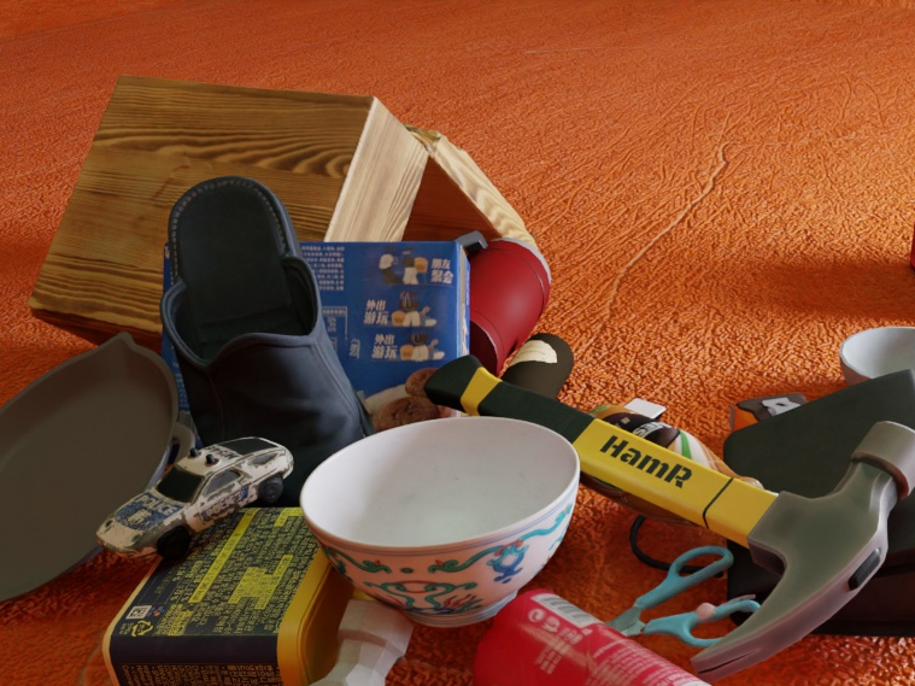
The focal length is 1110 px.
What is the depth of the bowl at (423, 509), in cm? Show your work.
Edges: (300, 507), (574, 507)
Real size: about 14.6 cm
Size in the image = 574 - 300 = 274 px
Depth = focal length * real size / size in the image = 1110 * 14.6 / 274 = 59.1 cm
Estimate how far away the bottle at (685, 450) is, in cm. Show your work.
Edges: (590, 414), (763, 486)
Real size: about 11.5 cm
Size in the image = sqrt((763 - 590)^2 + (486 - 414)^2) = 187 px
Depth = focal length * real size / size in the image = 1110 * 11.5 / 187 = 68.3 cm
